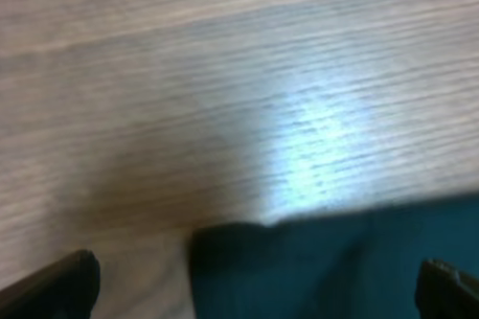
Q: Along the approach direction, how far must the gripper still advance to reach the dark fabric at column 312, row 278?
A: 32 mm forward.
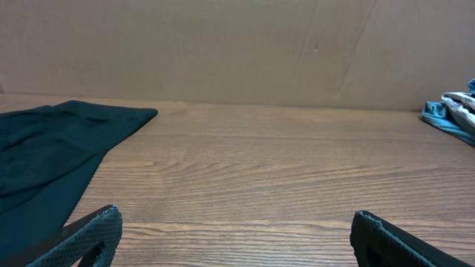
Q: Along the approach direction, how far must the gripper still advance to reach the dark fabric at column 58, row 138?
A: 282 mm forward.
